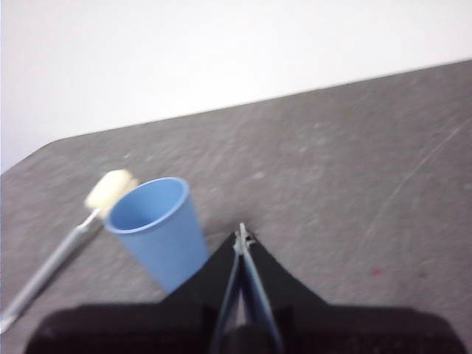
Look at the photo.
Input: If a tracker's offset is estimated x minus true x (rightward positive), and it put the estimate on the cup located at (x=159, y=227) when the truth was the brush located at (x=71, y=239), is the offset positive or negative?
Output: positive
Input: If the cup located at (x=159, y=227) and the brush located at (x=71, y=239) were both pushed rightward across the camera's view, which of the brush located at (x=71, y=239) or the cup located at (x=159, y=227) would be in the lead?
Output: the cup
